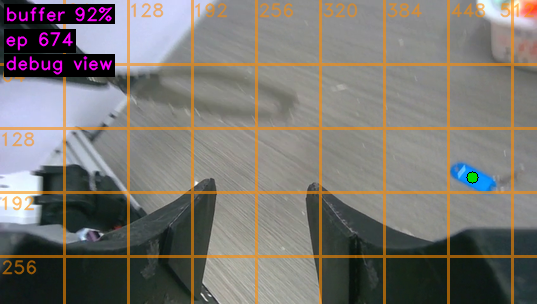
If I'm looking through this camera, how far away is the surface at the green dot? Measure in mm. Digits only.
332
